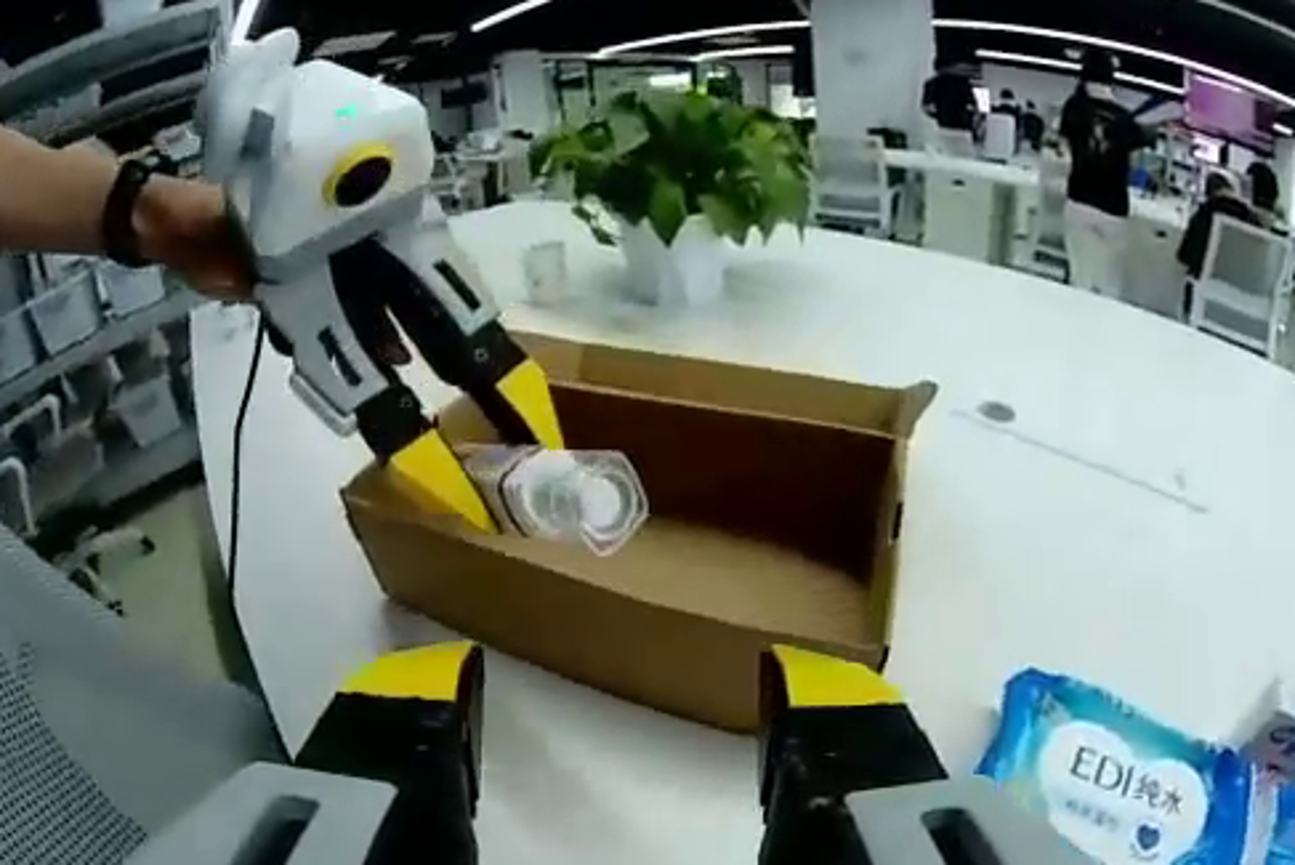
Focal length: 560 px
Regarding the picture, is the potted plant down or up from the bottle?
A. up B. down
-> A
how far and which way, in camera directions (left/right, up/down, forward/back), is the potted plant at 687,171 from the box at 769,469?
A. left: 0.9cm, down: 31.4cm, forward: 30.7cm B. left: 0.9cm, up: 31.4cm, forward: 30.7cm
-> B
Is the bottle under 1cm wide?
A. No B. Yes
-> A
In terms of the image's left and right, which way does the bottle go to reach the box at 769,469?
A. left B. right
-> B
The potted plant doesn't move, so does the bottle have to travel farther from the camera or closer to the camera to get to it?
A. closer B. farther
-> B
